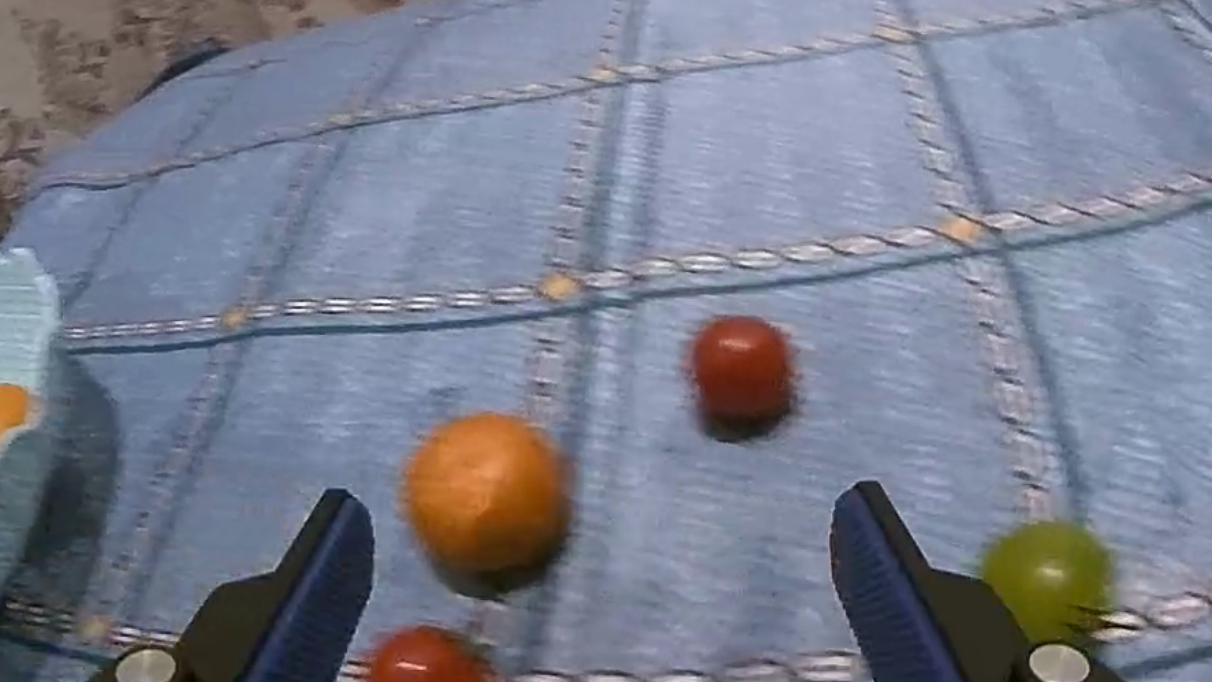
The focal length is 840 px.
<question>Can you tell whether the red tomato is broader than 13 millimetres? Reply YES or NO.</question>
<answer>YES</answer>
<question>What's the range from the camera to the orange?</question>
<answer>The orange sits about 184 millimetres away.</answer>
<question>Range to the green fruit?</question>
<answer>I'd say 136 millimetres.</answer>
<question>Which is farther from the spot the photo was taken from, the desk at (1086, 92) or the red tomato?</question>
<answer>The desk sits farther back.</answer>
